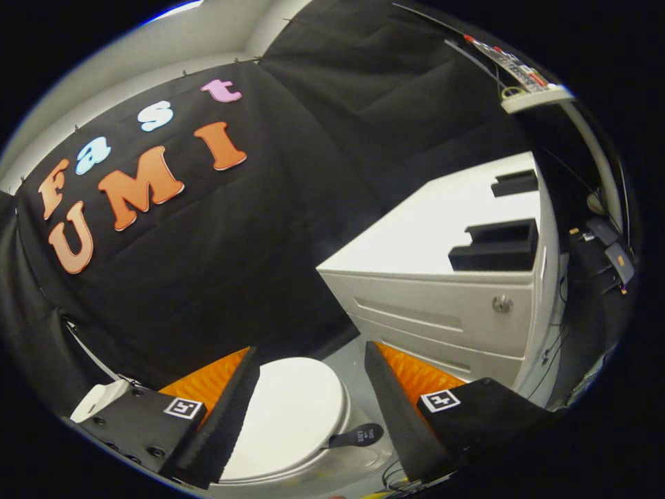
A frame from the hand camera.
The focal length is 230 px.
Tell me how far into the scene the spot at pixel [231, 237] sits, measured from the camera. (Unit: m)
approx. 0.923 metres
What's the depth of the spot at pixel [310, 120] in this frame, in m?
approx. 1.002 metres
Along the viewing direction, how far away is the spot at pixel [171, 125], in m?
approx. 0.777 metres
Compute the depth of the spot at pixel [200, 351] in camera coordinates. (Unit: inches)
approx. 34.9 inches
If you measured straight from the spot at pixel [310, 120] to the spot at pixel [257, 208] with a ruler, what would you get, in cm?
approx. 61.2 centimetres
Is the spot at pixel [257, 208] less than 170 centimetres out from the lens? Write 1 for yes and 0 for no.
1
